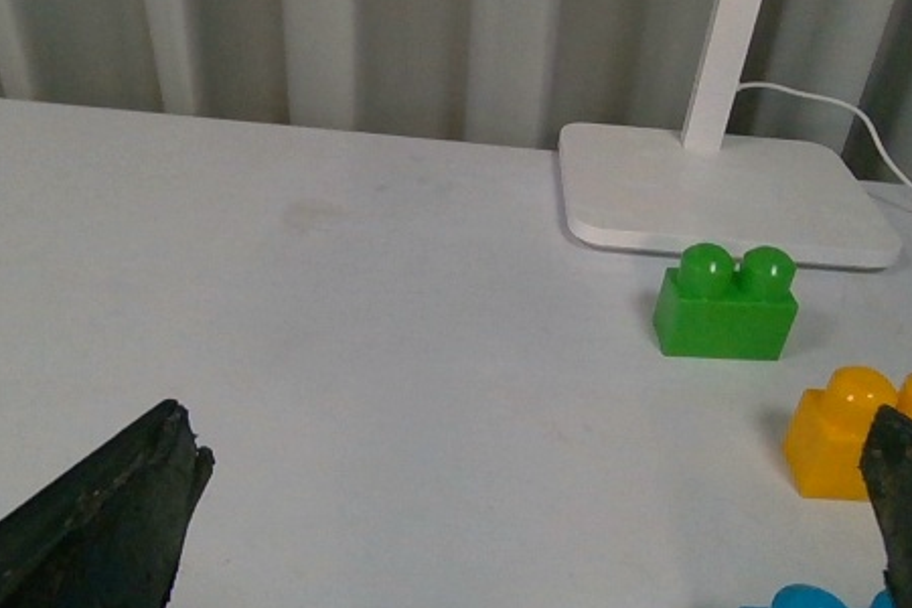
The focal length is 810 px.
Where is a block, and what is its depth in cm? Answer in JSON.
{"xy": [718, 309], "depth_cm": 43.3}
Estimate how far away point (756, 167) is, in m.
0.629
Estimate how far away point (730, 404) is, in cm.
42.4
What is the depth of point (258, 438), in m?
0.390
